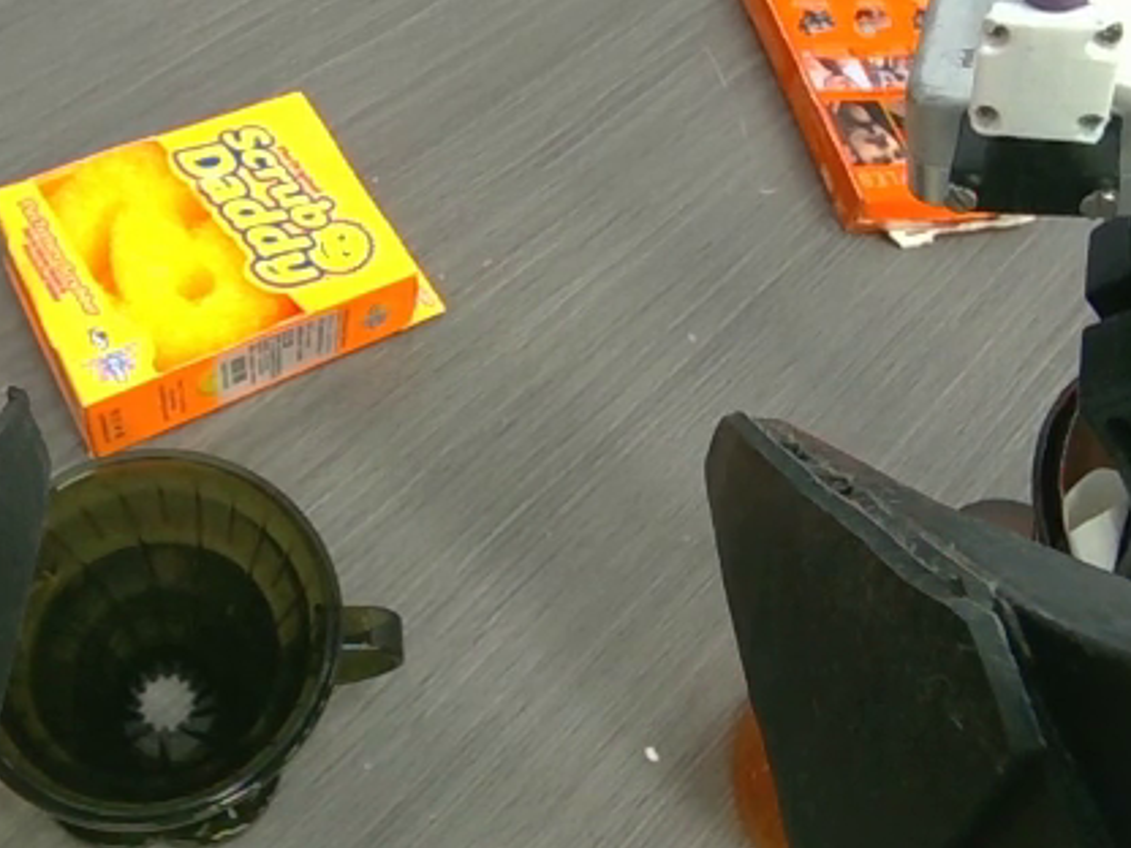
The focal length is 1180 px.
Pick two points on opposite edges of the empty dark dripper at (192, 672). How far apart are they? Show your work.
Real size ~ 10.2 cm
Edge pixels: (153, 839), (240, 469)
Size in pixels = sqrt((240 - 153)**2 + (839 - 469)**2) = 380 px
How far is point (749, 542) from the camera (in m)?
0.134
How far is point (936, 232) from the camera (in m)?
0.538
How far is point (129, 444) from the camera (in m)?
0.435
